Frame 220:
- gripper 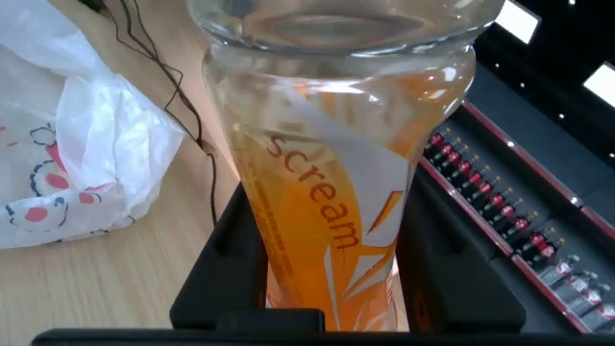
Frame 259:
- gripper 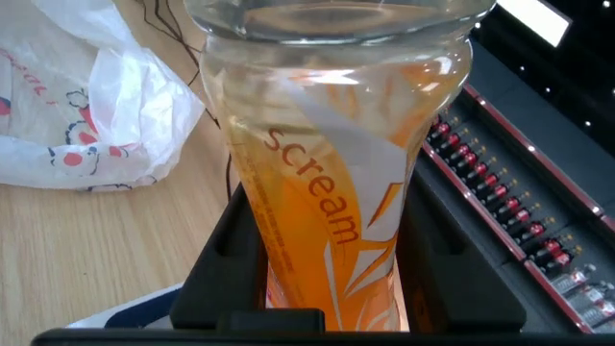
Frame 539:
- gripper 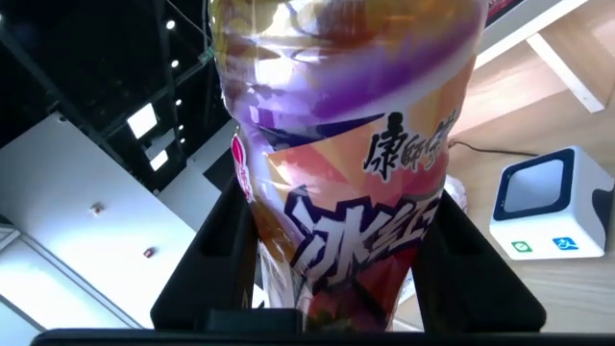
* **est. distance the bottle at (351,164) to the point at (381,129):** 0.4 in
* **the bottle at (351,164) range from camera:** 2.7 in
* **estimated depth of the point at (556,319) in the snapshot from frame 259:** 59.8 in
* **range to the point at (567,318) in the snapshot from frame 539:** 11.9 in
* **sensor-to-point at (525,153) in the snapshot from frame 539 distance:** 20.7 in
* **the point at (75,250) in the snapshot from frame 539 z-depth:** 117.0 in
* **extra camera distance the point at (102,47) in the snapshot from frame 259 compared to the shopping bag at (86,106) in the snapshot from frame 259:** 1.9 in
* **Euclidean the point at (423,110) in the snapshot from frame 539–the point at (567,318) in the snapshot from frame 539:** 14.3 in
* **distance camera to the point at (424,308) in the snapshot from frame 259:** 3.0 in
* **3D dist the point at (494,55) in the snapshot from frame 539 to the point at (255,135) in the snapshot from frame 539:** 22.4 in
